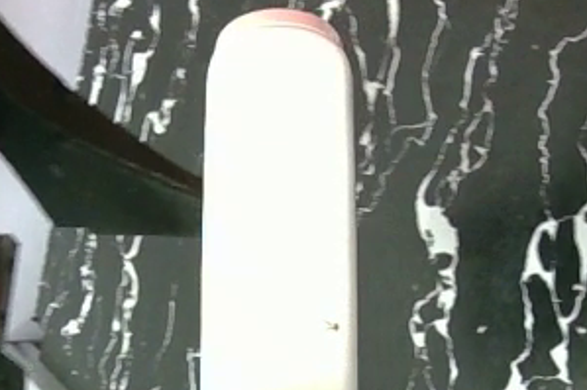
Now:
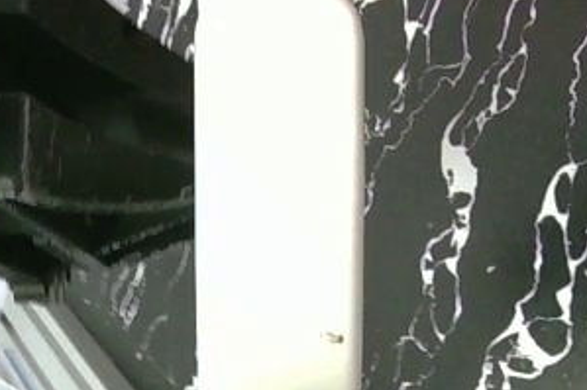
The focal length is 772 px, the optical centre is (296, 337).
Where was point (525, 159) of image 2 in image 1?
[503, 218]
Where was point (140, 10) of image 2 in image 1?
[93, 79]
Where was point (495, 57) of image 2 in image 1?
[460, 115]
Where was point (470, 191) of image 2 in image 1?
[451, 251]
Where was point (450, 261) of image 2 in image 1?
[440, 323]
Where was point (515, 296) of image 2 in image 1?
[509, 357]
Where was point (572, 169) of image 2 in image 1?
[552, 226]
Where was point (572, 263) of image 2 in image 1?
[563, 321]
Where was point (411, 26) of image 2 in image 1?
[371, 87]
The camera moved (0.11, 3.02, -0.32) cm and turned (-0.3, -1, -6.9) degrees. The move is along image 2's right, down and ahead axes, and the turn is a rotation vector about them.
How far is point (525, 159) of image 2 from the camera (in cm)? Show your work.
Match in image 1: (503, 218)
Lens distortion: small
With the camera's turn undone = (503, 218) rotated by (0.3, 1, 6.9) degrees = (531, 240)
Shift in y = 240 − 159 = 81 px
Pixels from centre = 240 − 337 = -97 px
Depth = (focal length × move down − pixels from centre × move ahead) ÷ shift = (772 × 3.02 − (-97) × (-0.32)) ÷ 81 = (2331.44 − 31.04) ÷ 81 = 2300.4 ÷ 81 = 28.4 cm
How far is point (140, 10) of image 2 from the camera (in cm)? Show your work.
Match in image 1: (93, 79)
Lens distortion: small
With the camera's turn undone = (93, 79) rotated by (0.3, 1, 6.9) degrees = (140, 54)
Shift in y = 54 − 10 = 44 px
Pixels from centre = 54 − 337 = -283 px
Depth = (focal length × move down − pixels from centre × move ahead) ÷ shift = (772 × 3.02 − (-283) × (-0.32)) ÷ 44 = (2331.44 − 90.56) ÷ 44 = 2240.88 ÷ 44 = 50.9 cm
